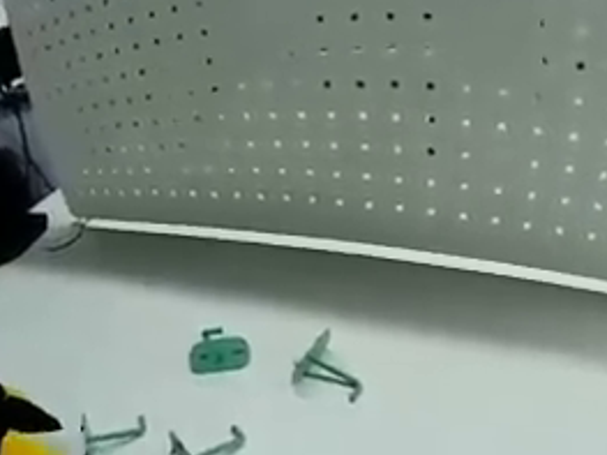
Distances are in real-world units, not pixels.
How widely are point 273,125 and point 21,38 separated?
13.03 inches

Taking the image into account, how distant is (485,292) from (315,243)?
160mm

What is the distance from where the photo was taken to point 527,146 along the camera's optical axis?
321 millimetres

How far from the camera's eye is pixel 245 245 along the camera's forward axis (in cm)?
47.2

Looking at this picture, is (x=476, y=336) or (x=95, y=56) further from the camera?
(x=95, y=56)

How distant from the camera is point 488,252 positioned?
37.7cm

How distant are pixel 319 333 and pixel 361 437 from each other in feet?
0.322

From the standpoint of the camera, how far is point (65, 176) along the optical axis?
549 millimetres

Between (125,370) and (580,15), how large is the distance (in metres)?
0.406

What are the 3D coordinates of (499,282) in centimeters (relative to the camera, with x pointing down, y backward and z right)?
(4.1, -37.0, 15.8)

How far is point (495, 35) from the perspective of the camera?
293mm

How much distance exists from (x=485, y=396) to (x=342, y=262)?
183mm

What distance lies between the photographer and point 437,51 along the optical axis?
0.316m

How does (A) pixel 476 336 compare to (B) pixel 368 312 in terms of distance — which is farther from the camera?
(B) pixel 368 312

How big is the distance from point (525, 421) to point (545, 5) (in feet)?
0.867

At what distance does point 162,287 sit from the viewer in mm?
432

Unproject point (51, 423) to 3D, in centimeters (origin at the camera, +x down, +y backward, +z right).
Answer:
(10.8, -24.6, -15.2)

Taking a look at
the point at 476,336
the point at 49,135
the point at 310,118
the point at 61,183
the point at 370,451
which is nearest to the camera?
the point at 370,451

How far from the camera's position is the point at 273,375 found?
0.318 metres

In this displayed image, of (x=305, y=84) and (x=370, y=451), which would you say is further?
(x=305, y=84)

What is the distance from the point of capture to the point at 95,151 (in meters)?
0.505

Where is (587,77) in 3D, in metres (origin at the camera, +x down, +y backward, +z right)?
(-0.110, -0.277, 0.183)

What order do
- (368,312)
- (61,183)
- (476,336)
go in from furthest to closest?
(61,183)
(368,312)
(476,336)
